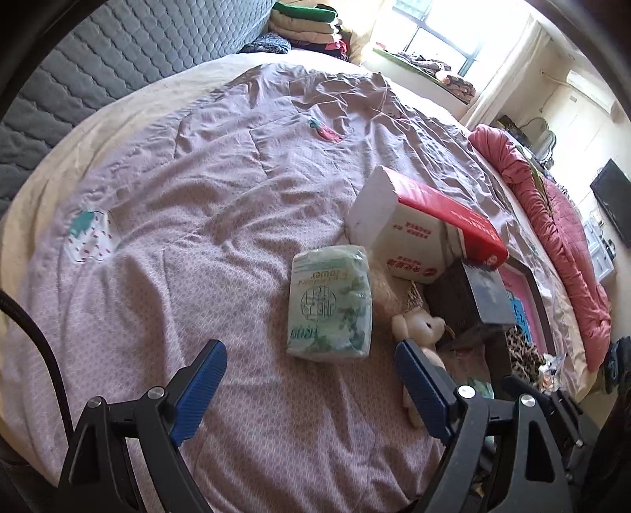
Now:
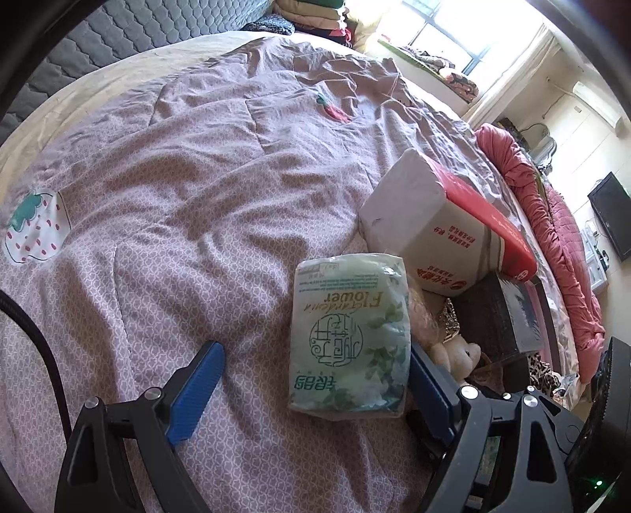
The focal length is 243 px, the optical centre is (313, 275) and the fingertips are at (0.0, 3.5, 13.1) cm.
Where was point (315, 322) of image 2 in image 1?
[304, 292]
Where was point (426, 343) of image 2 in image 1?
[390, 313]
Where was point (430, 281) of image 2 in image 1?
[402, 269]
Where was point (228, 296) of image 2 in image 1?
[245, 275]
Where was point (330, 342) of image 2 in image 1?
[314, 305]
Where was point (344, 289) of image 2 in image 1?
[323, 269]
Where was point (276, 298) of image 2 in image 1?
[278, 280]
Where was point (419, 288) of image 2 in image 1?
[385, 272]
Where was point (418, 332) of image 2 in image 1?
[384, 303]
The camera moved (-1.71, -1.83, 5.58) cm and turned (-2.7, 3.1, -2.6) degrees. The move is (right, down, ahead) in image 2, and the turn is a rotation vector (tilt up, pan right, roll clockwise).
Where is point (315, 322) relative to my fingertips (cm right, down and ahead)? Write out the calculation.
Match in image 1: (304, 292)
Lens distortion: small
Corrected for the turn = (304, 292) rotated by (2.7, -3.1, 2.6) degrees = (290, 280)
Disparity in y = 280 - 322 = -42 px
Pixels from centre = 280 - 275 = 5 px
Depth = (focal length * move down - pixels from centre * move ahead) / disparity = (243 * (-1.83) - 5 * 5.58) / (-42) = (-444.69 - 27.9) / (-42) = -472.59 / (-42) = 11.3 cm
Right of the camera = (x - centre x) * depth / focal length = (315 - 313) * 11.3 / 243 = 0.1 cm
Down from the camera = (y - centre y) * depth / focal length = (322 - 275) * 11.3 / 243 = 2.2 cm
Offset = (right, down, depth) - fingertips = (0.1, 2.2, 11.3) - (0.0, 3.5, 13.1) = (0.1, -1.3, -1.8) cm
Would the fingertips close on that exact spot? maybe
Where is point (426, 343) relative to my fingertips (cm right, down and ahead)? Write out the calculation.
Match in image 1: (390, 313)
Lens distortion: too large to triangulate
Estimated depth: about 12.8 cm
Right of the camera: about 6.7 cm
Down from the camera: about 4.0 cm
Offset = (right, down, depth) - fingertips = (6.7, 4.0, 12.8) - (0.0, 3.5, 13.1) = (6.7, 0.5, -0.3) cm
Would the fingertips close on that exact spot? no
